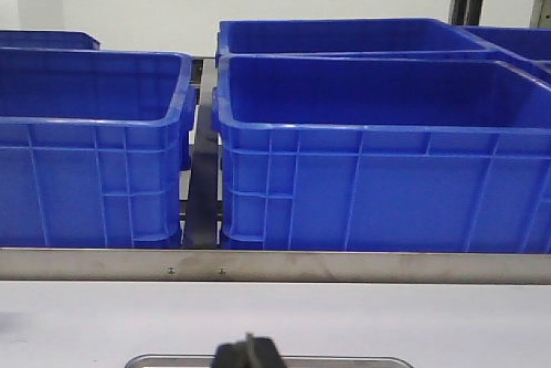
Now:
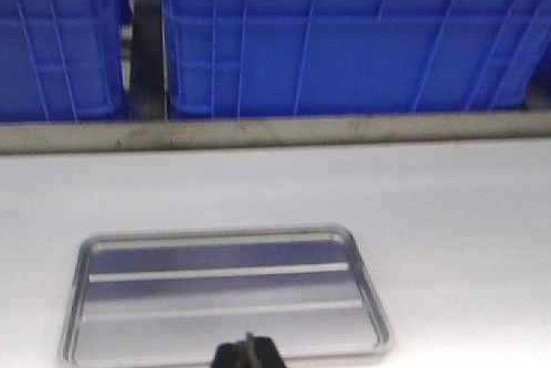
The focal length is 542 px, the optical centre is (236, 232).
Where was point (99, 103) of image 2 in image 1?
[157, 230]
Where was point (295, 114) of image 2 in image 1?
[345, 247]
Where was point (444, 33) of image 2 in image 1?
[494, 174]
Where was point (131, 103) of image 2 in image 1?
[186, 231]
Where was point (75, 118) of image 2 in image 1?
[132, 244]
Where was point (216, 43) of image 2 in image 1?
[271, 177]
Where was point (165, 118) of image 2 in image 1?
[217, 247]
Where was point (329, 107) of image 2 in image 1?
[381, 242]
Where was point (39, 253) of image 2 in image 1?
out of view
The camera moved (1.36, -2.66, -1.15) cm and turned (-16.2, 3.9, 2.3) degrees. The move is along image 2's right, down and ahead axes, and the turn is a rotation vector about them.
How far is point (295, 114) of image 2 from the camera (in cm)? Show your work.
Same point in image 1: (345, 247)
Lens distortion: small
Without the rotation = (345, 247) rotated by (16.2, -3.9, -2.3) degrees = (307, 88)
Disparity in y = 88 - 114 = -26 px
Pixels from centre = 88 - 232 = -144 px
Depth = (focal length × move down - pixels from centre × move ahead) / disparity = (542 × (-2.66) - (-144) × (-1.15)) / (-26) = (-1441.72 - 165.6) / (-26) = -1607.32 / (-26) = 61.8 cm
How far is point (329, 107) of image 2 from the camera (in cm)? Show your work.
Same point in image 1: (381, 242)
Lens distortion: small
Without the rotation = (381, 242) rotated by (16.2, -3.9, -2.3) degrees = (344, 81)
Disparity in y = 81 - 107 = -26 px
Pixels from centre = 81 - 232 = -151 px
Depth = (focal length × move down - pixels from centre × move ahead) / disparity = (542 × (-2.66) - (-151) × (-1.15)) / (-26) = (-1441.72 - 173.65) / (-26) = -1615.37 / (-26) = 62.1 cm
